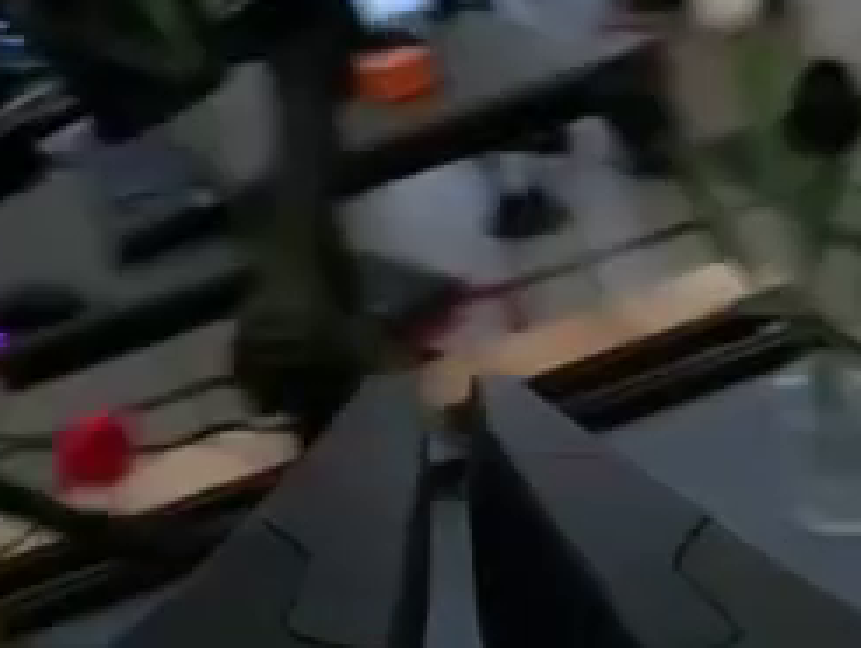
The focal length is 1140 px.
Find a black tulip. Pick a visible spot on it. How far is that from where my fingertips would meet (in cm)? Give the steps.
Where the fingertips would meet: at (451, 420), depth ≈ 10.9 cm
Black tulip: at (827, 120), depth ≈ 48.6 cm
Ahead = object depth - fingertip depth = 48.6 - 10.9 = 37.7 cm
Right of the fingertips ≈ 19.8 cm
Down from the fingertips ≈ -6.4 cm
Total distance = sqrt(ahead^2 + right^2 + down^2) = sqrt(37.7^2 + 19.8^2 + (-6.4)^2) = 43.1 cm
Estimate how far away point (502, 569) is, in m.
0.096
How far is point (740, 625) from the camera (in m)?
0.061
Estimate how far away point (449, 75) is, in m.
1.283
